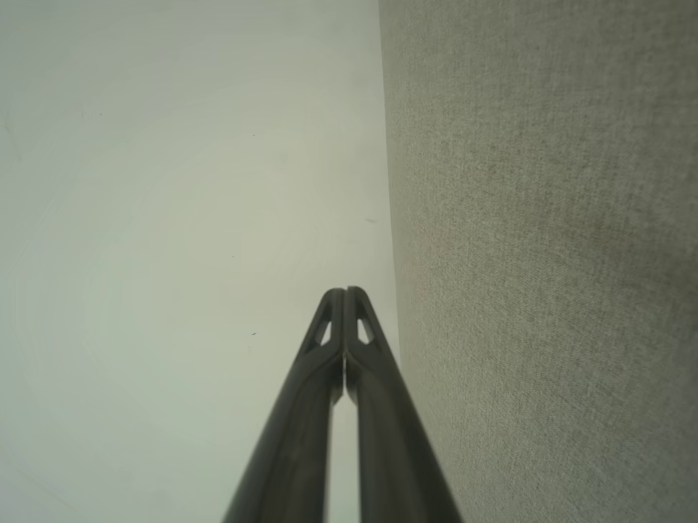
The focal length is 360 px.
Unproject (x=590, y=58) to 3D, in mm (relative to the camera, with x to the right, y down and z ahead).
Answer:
(77, -65, 115)

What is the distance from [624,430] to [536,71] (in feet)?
0.438

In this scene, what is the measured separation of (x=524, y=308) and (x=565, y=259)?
0.099 feet

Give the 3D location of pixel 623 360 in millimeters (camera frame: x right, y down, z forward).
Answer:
(91, 33, 111)

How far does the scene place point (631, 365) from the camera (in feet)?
0.359

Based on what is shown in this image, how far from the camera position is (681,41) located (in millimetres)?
85

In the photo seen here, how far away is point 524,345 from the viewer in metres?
0.154

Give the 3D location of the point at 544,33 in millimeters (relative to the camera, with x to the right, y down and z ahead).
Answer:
(69, -81, 127)

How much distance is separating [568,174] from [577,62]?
3.6cm

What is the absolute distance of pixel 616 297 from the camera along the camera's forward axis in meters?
0.112

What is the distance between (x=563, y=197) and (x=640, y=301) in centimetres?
4.5

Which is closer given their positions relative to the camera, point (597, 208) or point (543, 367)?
point (597, 208)

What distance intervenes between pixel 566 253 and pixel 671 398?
2.21 inches

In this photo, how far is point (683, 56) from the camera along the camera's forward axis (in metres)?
0.085

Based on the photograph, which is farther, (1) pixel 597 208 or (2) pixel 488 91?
(2) pixel 488 91

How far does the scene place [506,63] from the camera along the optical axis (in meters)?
0.149

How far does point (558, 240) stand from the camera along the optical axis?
13.1cm

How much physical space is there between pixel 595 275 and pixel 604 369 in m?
0.033

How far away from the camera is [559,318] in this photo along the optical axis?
0.133 metres

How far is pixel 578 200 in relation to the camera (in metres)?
0.123
